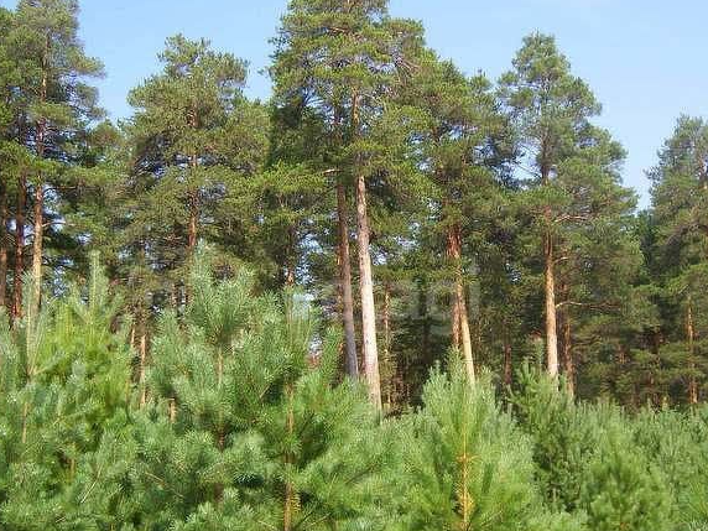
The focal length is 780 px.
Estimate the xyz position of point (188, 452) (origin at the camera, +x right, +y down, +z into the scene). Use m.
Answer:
(-1.08, 1.23, 5.15)

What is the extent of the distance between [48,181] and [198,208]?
14.0 ft

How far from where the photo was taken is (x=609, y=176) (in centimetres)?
2632

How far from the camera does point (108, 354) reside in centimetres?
764

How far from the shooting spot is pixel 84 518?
17.6ft

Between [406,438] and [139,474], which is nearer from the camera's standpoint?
[139,474]

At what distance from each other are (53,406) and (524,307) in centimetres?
2798

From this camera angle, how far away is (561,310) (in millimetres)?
34463

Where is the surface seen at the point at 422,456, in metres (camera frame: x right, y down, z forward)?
(0.60, 1.68, 6.76)

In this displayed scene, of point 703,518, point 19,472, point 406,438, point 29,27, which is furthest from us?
point 29,27

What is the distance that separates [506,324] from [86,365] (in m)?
29.8

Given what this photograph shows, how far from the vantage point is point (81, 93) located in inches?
981

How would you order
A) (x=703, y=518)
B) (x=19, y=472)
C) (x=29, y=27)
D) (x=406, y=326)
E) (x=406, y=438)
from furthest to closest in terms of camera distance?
(x=406, y=326) > (x=29, y=27) > (x=406, y=438) > (x=703, y=518) > (x=19, y=472)

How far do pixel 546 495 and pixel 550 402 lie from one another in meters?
1.50

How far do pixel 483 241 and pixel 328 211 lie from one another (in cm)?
633

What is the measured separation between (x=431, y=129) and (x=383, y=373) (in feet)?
42.0

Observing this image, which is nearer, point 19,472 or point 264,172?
point 19,472

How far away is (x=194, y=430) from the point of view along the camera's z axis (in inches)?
213

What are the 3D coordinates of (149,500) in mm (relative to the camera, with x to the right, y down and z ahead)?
(-1456, 1678, 5584)

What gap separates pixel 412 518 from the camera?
21.8 feet

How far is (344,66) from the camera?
1879 centimetres

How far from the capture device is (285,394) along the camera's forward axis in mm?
5647

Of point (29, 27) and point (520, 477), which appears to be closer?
point (520, 477)
